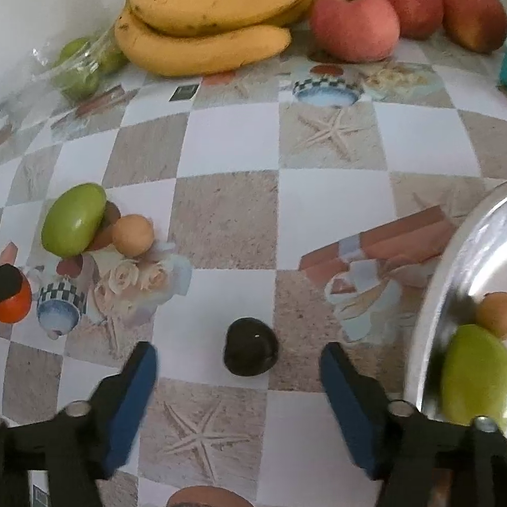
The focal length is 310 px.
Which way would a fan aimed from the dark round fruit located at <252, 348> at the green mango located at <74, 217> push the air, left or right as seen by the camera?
left
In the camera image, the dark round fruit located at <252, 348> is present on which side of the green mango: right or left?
right
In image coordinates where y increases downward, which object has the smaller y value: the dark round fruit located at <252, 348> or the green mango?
the green mango
